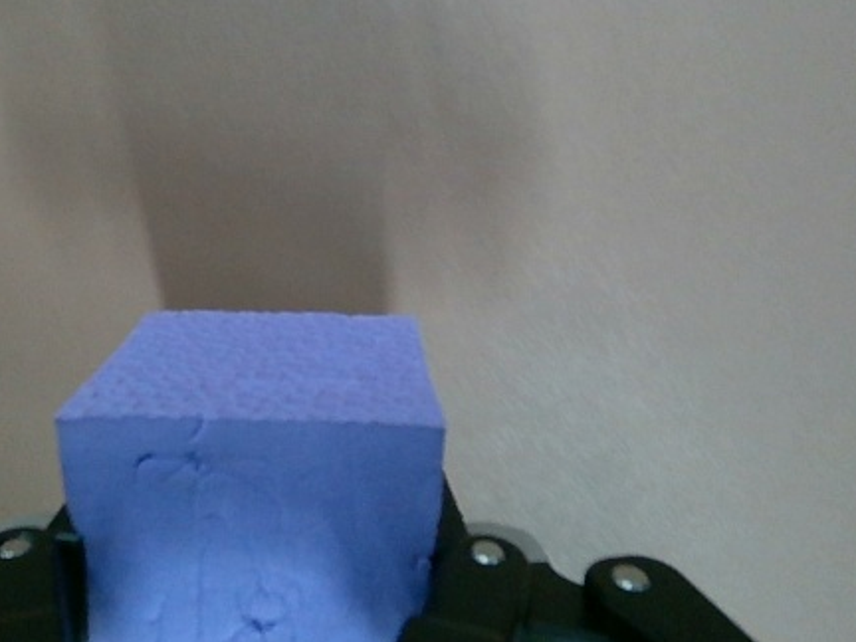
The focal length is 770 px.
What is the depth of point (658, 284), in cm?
20.0
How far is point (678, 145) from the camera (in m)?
0.19
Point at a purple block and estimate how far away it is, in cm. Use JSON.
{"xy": [250, 454], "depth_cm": 11.2}
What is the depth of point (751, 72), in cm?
18.9
